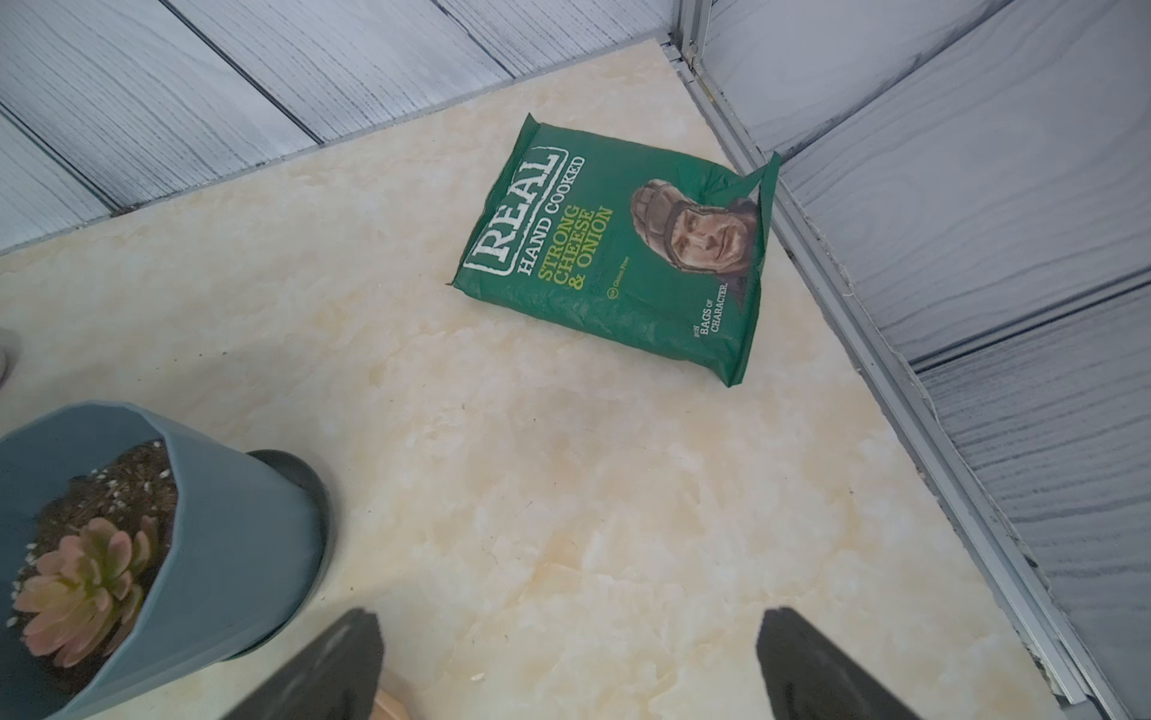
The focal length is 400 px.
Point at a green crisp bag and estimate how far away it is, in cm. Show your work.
Pixel: (617, 241)
Opposite edges: (496, 181), (760, 272)
Size in the image = √((760 - 496)² + (272 - 181)²) = 279 px
Physical size ≈ 24.0 cm
Depth = focal length · physical size / size in the image = 400 · 24.0 / 279 = 34.4 cm
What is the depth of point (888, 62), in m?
0.297
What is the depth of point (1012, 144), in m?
0.241
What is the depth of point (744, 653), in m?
0.242
